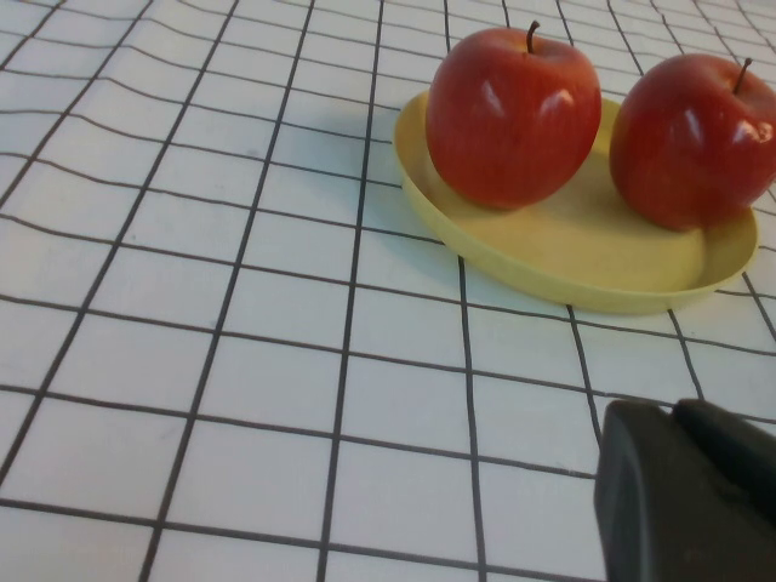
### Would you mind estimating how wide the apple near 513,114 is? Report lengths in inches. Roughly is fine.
Around 3in

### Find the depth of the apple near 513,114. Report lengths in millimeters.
Around 309mm

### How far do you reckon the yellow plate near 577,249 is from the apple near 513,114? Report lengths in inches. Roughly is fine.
Around 3in

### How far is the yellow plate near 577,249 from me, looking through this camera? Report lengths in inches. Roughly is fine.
Around 14in

